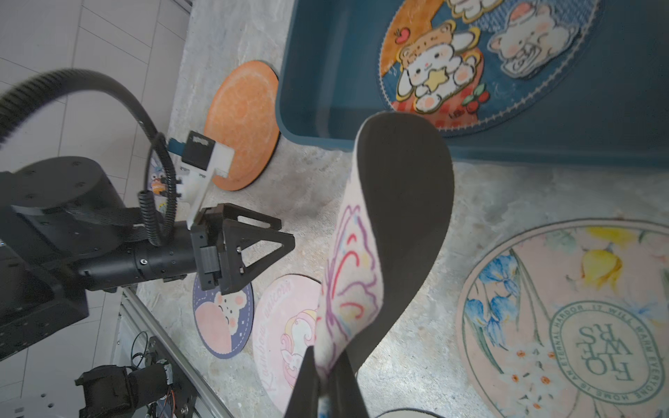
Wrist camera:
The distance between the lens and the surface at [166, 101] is 0.632 meters.
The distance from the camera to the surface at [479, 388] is 0.211 meters.
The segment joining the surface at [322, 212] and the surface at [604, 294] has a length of 0.266 meters.
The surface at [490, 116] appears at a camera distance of 0.218 meters.
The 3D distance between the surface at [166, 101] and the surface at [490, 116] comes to 0.745 meters.
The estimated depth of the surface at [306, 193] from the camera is 0.340 meters.
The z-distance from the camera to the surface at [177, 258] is 0.249 meters.
